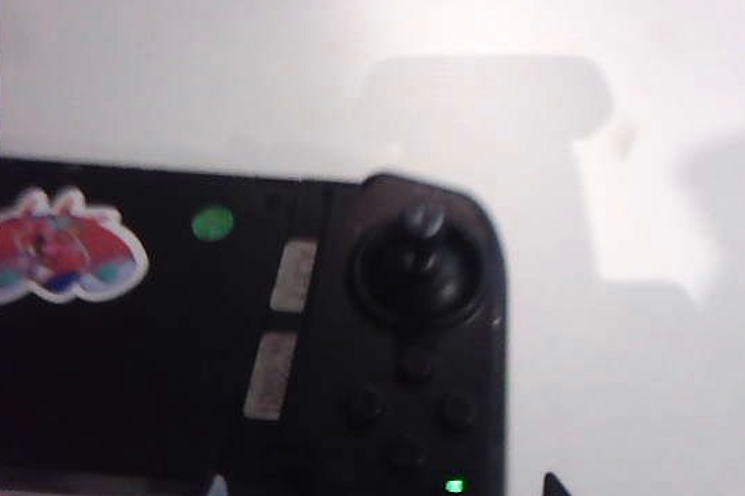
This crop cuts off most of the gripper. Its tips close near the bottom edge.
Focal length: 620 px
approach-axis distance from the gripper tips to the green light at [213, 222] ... 70 mm
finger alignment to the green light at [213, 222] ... 48 mm to the left, 5 mm up
